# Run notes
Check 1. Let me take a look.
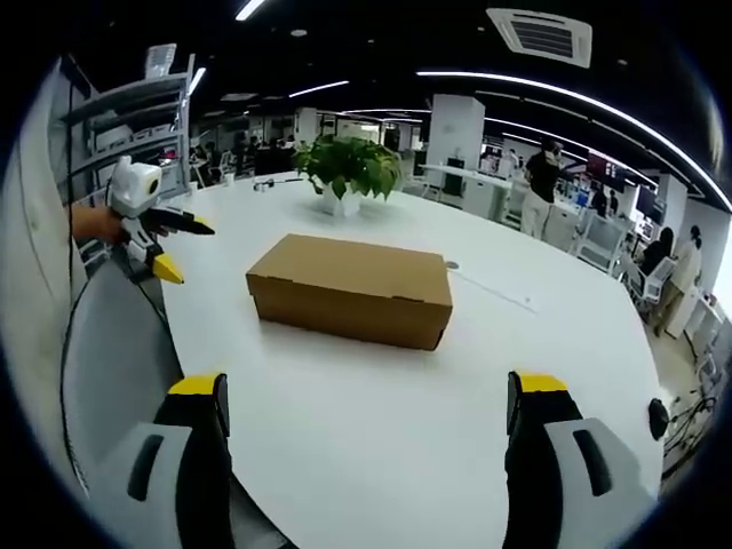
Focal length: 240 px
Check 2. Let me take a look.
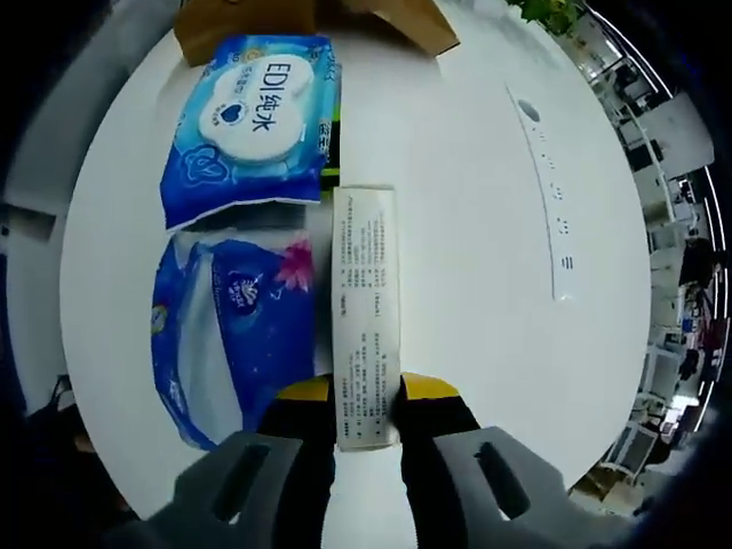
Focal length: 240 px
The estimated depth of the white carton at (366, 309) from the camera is 3.8 inches.
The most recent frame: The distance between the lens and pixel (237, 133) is 4.4 inches.
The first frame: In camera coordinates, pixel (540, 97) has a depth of 109.9 inches.
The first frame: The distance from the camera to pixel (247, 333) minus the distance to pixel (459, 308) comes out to -3.7 inches.
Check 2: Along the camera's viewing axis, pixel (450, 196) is 7.0 inches out.
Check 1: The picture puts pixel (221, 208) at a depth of 36.3 inches.
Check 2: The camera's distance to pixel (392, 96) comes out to 7.1 inches.
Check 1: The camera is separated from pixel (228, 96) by 165.8 inches.
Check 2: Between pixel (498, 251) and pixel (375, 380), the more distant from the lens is pixel (498, 251).
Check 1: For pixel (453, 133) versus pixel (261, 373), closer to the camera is pixel (261, 373).
